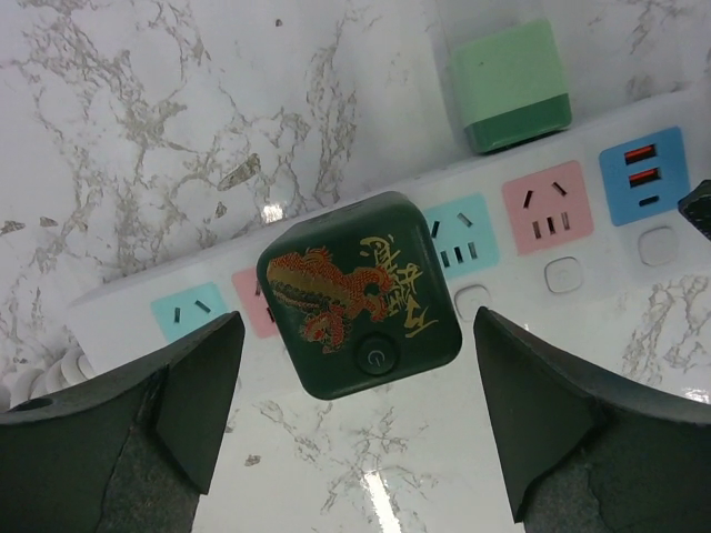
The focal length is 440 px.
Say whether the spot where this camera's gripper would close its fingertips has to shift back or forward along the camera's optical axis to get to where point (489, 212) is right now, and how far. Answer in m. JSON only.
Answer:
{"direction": "forward", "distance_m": 0.038}

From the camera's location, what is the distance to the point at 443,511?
0.265 meters

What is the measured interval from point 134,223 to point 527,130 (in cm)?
19.4

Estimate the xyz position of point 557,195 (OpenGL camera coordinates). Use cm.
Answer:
(8.3, 3.1, -18.5)

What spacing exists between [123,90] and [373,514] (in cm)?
27.4

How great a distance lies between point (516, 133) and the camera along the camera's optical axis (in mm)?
181

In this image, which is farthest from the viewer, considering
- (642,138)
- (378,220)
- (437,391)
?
(437,391)

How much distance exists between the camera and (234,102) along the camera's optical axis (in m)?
0.207

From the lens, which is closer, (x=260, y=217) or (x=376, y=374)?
(x=376, y=374)

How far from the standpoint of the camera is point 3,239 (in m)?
0.227

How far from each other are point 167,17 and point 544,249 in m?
0.201

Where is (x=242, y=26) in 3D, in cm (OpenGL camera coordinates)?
(-5.5, 11.1, -19.8)

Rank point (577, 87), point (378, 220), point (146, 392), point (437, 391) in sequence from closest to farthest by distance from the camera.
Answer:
point (146, 392)
point (378, 220)
point (577, 87)
point (437, 391)

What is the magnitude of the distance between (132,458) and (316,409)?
177mm

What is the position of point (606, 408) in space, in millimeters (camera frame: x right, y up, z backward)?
(40, -23, -70)

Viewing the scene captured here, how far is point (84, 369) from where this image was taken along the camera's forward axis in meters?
0.218

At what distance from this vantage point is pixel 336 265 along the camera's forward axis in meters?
0.134

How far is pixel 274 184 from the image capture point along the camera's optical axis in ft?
0.711

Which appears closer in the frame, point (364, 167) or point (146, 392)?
point (146, 392)

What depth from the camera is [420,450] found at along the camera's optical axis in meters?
0.254

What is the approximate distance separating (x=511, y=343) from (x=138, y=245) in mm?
196

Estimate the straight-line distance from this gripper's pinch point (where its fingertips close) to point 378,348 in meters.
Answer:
0.015

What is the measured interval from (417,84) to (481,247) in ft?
0.269

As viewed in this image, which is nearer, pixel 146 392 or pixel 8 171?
pixel 146 392

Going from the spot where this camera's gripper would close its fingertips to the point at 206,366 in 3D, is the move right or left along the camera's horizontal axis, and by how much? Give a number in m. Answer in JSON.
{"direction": "left", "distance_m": 0.040}

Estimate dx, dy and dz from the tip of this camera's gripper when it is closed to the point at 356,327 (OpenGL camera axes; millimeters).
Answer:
(0, 0, 11)

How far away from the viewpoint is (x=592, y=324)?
0.231 meters
